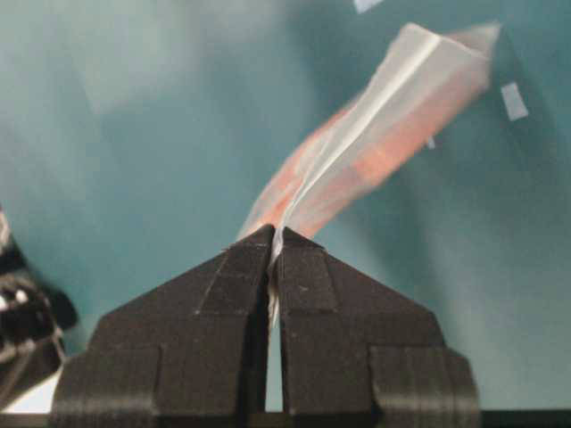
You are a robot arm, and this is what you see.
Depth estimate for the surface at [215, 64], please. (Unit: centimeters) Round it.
Depth: 35 centimeters.
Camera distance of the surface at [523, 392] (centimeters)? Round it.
Close to 34 centimeters.
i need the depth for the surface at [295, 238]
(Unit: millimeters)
Looks like 137 millimeters.
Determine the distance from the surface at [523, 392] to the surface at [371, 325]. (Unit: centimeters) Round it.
Best guess: 29 centimeters.
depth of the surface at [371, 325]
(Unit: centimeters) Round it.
Somewhere near 9 centimeters.
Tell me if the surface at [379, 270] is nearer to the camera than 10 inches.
No.
